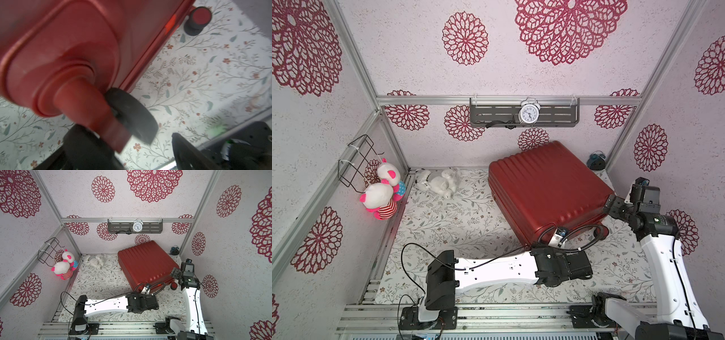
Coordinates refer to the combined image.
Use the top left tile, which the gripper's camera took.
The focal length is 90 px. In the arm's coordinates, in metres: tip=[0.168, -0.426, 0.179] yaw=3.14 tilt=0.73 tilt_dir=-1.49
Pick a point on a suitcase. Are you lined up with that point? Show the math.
Suitcase: at (66, 37)
Going straight down, the gripper lands at: (129, 138)
Offset right in the picture: about -0.027 m
Offset up in the picture: about 0.059 m
Picture right, in the arm's axes = (cos(yaw), sin(yaw)) = (cos(3.14), sin(3.14)) = (-1.000, 0.002)
Picture up, in the arm's axes = (-sin(yaw), cos(yaw)) = (-0.002, -1.000)
Move = offset right * picture right + offset up * picture up = -0.027 * (-1.000, 0.002) + 0.059 * (-0.002, -1.000) = (0.027, -0.059) m
Target = tip + move = (0.168, -0.426) + (0.027, -0.059) = (0.195, -0.485) m
Length of the move = sqrt(0.027^2 + (-0.059)^2) = 0.065 m
Lined up (within 0.02 m)? 0.065 >= 0.02, so no
